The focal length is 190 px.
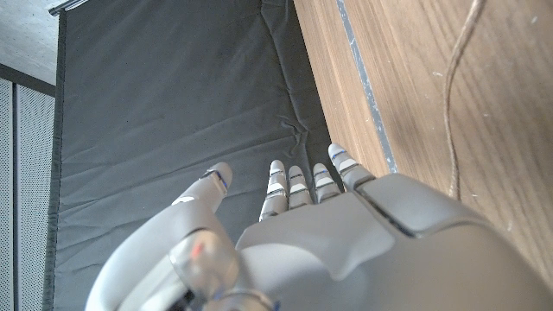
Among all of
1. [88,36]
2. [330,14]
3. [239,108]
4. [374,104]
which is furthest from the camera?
[88,36]

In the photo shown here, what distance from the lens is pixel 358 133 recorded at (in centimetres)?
31.5

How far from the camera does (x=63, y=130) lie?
0.637m

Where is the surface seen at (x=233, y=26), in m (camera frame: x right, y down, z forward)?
(-0.121, -0.388, 0.604)

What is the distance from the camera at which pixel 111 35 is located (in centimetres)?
68.6

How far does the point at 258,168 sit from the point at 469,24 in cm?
42.6

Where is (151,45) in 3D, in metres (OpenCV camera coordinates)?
(-0.405, -0.356, 0.646)

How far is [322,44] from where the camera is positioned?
0.391 meters

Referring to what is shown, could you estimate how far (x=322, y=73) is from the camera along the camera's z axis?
440mm

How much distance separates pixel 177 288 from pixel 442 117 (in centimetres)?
18.8

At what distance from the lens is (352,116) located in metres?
0.322

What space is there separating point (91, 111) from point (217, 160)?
1.585ft

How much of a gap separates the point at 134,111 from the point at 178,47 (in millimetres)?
237

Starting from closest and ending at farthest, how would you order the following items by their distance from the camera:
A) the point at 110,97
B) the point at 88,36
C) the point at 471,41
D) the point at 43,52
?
the point at 471,41 → the point at 110,97 → the point at 88,36 → the point at 43,52

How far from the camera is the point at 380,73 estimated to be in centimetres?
21.1

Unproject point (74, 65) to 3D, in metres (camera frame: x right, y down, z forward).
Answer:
(-0.708, -0.314, 0.689)

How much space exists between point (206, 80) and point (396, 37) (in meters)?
0.526

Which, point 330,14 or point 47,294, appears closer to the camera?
point 330,14

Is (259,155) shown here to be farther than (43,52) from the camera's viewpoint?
No

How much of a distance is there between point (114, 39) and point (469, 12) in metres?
0.936

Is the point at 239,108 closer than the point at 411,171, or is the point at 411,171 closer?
the point at 411,171

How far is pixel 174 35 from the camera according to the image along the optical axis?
63.7 cm

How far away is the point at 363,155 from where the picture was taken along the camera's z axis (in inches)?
12.25
